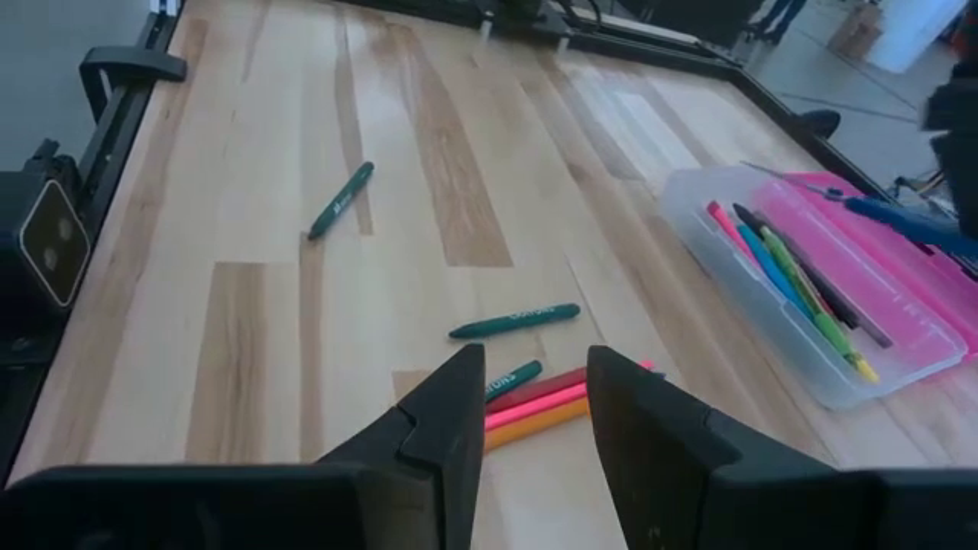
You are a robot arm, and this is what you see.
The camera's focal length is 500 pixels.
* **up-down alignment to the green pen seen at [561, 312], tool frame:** down 2.8 inches
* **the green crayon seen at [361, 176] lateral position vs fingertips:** left 4.0 inches
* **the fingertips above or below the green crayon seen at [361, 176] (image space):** below
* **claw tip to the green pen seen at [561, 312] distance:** 7.9 inches
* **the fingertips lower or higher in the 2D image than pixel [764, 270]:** lower
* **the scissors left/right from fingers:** right 9.7 inches
